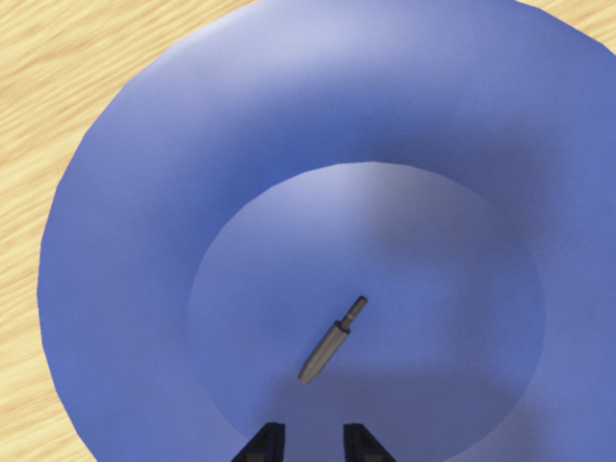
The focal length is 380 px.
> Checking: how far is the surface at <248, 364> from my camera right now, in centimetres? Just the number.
15.1
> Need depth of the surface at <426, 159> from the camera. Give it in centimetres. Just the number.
12.5
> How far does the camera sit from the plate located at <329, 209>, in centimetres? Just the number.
13.2
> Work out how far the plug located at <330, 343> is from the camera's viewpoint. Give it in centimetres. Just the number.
13.9
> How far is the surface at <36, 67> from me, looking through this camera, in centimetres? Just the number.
12.7
